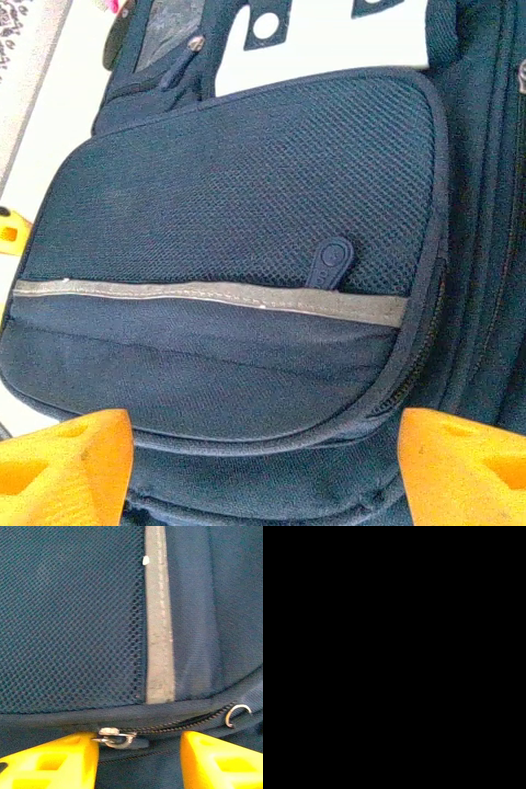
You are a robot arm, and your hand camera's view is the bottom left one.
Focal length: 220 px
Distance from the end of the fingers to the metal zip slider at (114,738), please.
Distance is 0.015 meters.
